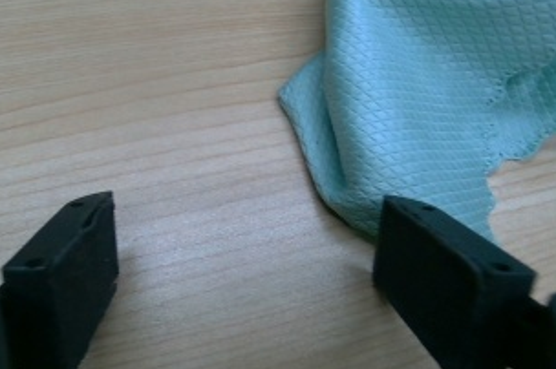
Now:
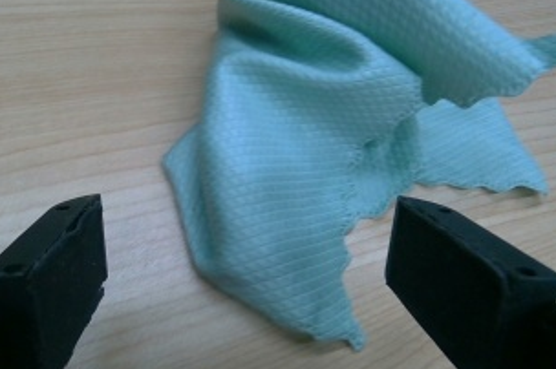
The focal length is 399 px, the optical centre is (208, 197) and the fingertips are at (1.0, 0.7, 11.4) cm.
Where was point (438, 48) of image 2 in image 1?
out of view
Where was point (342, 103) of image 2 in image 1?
[493, 24]
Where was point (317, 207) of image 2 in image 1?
[457, 143]
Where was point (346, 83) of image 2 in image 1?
out of view
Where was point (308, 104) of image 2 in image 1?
[447, 30]
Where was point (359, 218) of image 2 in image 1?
[502, 159]
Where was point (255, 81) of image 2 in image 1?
[387, 4]
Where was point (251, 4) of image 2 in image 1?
out of view
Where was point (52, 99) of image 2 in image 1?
[157, 35]
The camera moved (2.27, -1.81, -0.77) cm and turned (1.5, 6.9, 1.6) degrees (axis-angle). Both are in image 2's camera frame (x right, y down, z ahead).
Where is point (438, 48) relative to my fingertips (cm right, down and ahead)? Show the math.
Same point in image 1: out of view, so can't triangulate
Estimated depth: about 12.1 cm
Right of the camera = (x - centre x) * depth / focal length = (438 - 208) * 12.1 / 399 = 7.0 cm
Down from the camera = (y - centre y) * depth / focal length = (48 - 197) * 12.1 / 399 = -4.5 cm
From the fingertips = (right, down, depth) - fingertips = (7.0, -4.5, 12.1) - (1.0, 0.7, 11.4) = (6.0, -5.2, 0.7) cm
Would the fingertips close on that exact spot? no
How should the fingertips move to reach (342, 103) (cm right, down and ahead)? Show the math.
Same point in image 1: (493, 24)
Lens distortion: small
Without the rotation = (493, 24) rotated by (-1.5, -6.9, -1.6) degrees = (419, 42)
Disparity in x = 419 - 342 = 77 px
Pixels from centre = 419 - 208 = 211 px
Depth = (focal length * move right - pixels from centre * move ahead) / disparity = (399 * 2.27 - 211 * (-0.77)) / 77 = (905.73 - (-162.47)) / 77 = 1068.2 / 77 = 13.9 cm
Right of the camera = (x - centre x) * depth / focal length = (342 - 208) * 13.9 / 399 = 4.7 cm
Down from the camera = (y - centre y) * depth / focal length = (103 - 197) * 13.9 / 399 = -3.3 cm
From the fingertips = (right, down, depth) - fingertips = (4.7, -3.3, 13.9) - (1.0, 0.7, 11.4) = (3.7, -4.0, 2.5) cm
Would the fingertips close on that exact spot? no
